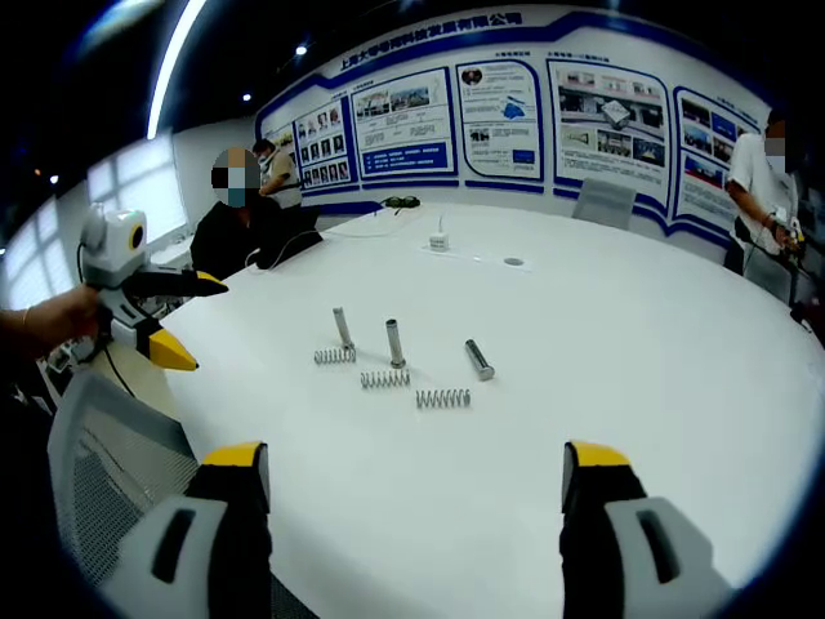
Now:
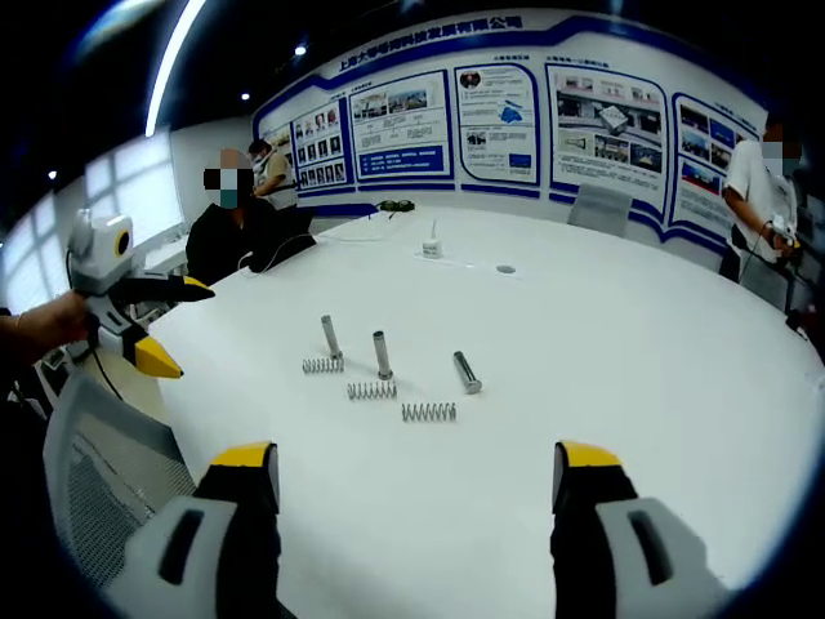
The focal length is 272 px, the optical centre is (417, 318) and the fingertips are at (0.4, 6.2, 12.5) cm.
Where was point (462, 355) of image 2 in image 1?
[474, 343]
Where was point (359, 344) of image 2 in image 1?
[368, 336]
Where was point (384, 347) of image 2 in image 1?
[397, 335]
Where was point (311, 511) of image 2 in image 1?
[313, 506]
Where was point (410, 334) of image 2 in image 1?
[421, 324]
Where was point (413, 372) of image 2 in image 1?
[425, 360]
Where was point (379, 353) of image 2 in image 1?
[392, 342]
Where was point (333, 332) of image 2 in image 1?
[345, 323]
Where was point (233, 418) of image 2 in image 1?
[239, 414]
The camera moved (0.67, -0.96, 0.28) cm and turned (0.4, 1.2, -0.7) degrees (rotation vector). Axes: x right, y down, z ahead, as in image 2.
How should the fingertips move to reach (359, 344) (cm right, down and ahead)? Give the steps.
In image 1: (368, 336)
Lens distortion: small
Without the rotation = (368, 336) rotated by (-0.4, -1.2, 0.7) degrees = (362, 337)
Shift in y = 337 - 344 = -7 px, too small to triangulate
Estimated depth ≈ 35.2 cm
Right of the camera ≈ -7.7 cm
Down from the camera ≈ 3.4 cm
Offset = (right, down, depth) - fingertips = (-7.7, 3.4, 35.2) - (0.4, 6.2, 12.5) = (-8.1, -2.8, 22.7) cm
Between the fingers? no
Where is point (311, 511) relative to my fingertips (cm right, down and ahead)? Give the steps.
In image 1: (313, 506)
Lens distortion: too large to triangulate
Estimated depth ≈ 16.6 cm
Right of the camera ≈ -8.5 cm
Down from the camera ≈ 15.5 cm
Offset = (right, down, depth) - fingertips = (-8.5, 15.5, 16.6) - (0.4, 6.2, 12.5) = (-8.9, 9.3, 4.1) cm
Between the fingers? no
